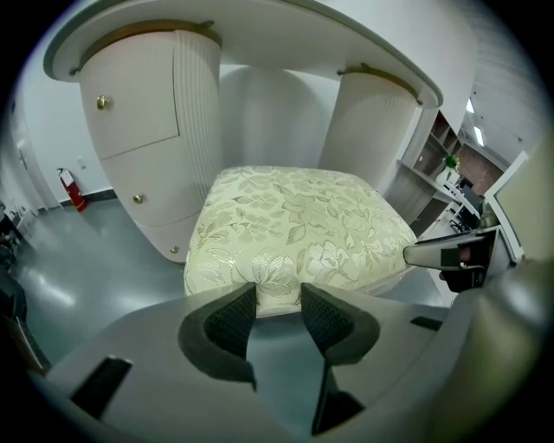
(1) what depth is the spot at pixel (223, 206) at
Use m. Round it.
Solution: Around 0.14 metres.
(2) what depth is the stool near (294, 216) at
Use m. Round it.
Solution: Around 0.14 metres.
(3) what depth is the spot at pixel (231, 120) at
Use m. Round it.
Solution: Around 0.55 metres.
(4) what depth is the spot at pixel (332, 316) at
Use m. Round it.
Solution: Around 0.07 metres.
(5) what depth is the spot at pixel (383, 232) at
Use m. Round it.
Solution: Around 0.14 metres.
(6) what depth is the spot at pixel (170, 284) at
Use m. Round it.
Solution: Around 0.41 metres.
